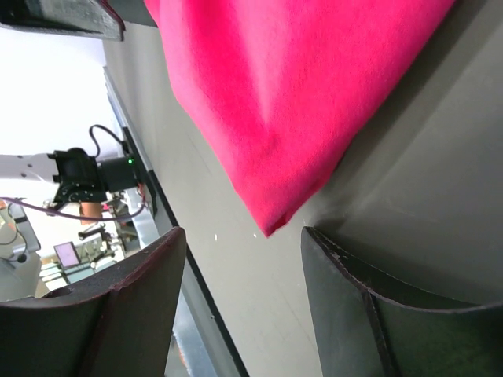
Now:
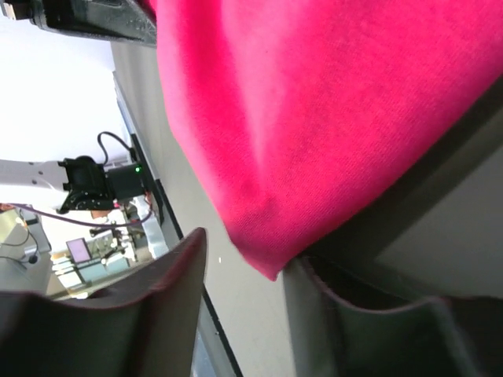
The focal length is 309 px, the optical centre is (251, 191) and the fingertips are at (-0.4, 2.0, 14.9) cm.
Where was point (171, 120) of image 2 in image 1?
[174, 77]
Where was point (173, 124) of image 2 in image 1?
[176, 80]
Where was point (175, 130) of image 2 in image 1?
[178, 86]
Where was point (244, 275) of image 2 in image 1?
[243, 247]
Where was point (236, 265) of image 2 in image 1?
[234, 238]
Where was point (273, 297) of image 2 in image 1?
[276, 268]
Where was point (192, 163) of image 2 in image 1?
[192, 119]
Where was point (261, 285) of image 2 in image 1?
[262, 254]
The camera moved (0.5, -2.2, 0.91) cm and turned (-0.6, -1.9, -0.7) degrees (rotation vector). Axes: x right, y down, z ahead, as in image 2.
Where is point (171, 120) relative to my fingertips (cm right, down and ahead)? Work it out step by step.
Match in image 1: (174, 77)
Lens distortion: small
With the camera's turn undone = (174, 77) rotated by (0.6, 1.9, 0.7) degrees = (186, 73)
Disparity in y = 73 − 120 = -47 px
Pixels from centre = 73 − 191 = -118 px
Depth = (focal length × move down − pixels from centre × move ahead) / disparity = (309 × (-2.2) − (-118) × 0.91) / (-47) = (-679.8 − (-107.38)) / (-47) = -572.42 / (-47) = 12.2 cm
Right of the camera = (x − centre x) × depth / focal length = (171 − 251) × 12.2 / 309 = -3.2 cm
Down from the camera = (y − centre y) × depth / focal length = (120 − 191) × 12.2 / 309 = -2.8 cm
Offset = (right, down, depth) − fingertips = (-3.2, -2.8, 12.2) − (-0.4, 2.0, 14.9) = (-2.8, -4.8, -2.7) cm
Between the fingers? no
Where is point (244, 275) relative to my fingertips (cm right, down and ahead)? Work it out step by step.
Match in image 1: (243, 247)
Lens distortion: small
With the camera's turn undone = (243, 247) rotated by (0.6, 1.9, 0.7) degrees = (253, 244)
Disparity in y = 244 − 275 = -31 px
Pixels from centre = 244 − 191 = 53 px
Depth = (focal length × move down − pixels from centre × move ahead) / disparity = (309 × (-2.2) − 53 × 0.91) / (-31) = (-679.8 − 48.23) / (-31) = -728.03 / (-31) = 23.5 cm
Right of the camera = (x − centre x) × depth / focal length = (244 − 251) × 23.5 / 309 = -0.5 cm
Down from the camera = (y − centre y) × depth / focal length = (275 − 191) × 23.5 / 309 = 6.4 cm
Offset = (right, down, depth) − fingertips = (-0.5, 6.4, 23.5) − (-0.4, 2.0, 14.9) = (-0.1, 4.4, 8.6) cm
Between the fingers? no
